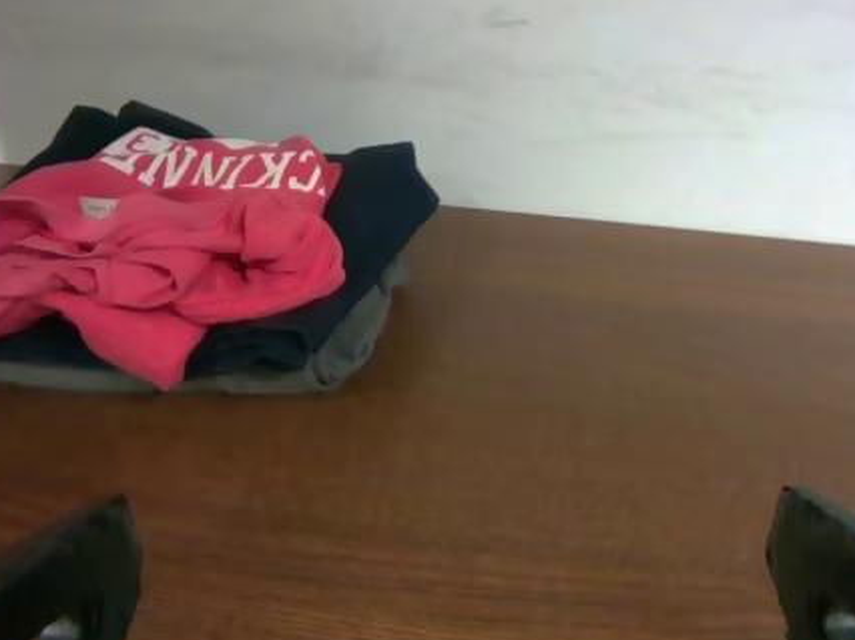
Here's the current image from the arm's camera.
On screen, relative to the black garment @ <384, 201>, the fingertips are lower.
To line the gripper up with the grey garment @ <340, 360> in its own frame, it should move 6.6 centimeters left and 12.1 centimeters down.
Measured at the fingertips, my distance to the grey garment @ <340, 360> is 27.7 centimeters.
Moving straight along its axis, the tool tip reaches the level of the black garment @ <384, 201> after 35.0 centimeters.
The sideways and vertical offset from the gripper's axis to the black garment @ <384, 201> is 5.0 centimeters left and 6.5 centimeters down.
